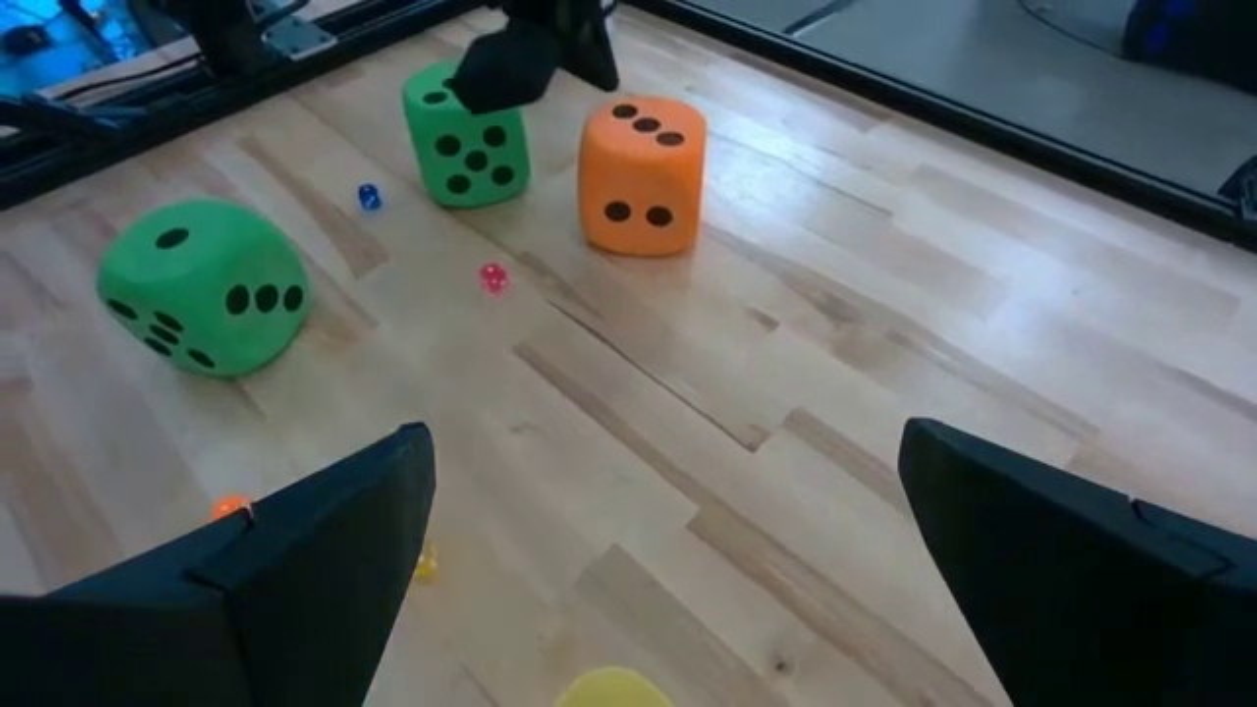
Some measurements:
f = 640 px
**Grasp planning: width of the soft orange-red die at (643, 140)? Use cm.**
7.9cm

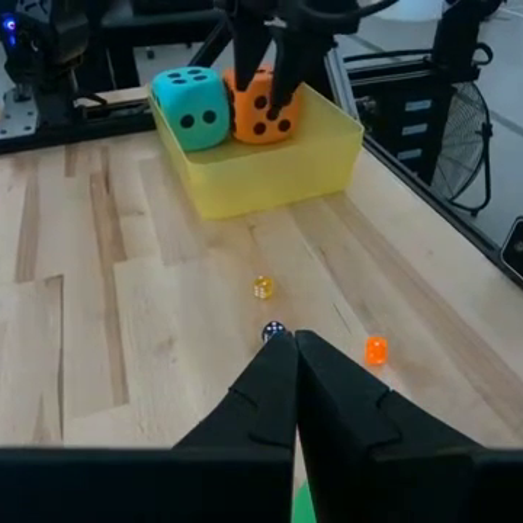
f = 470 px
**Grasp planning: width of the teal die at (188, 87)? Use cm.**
8.0cm

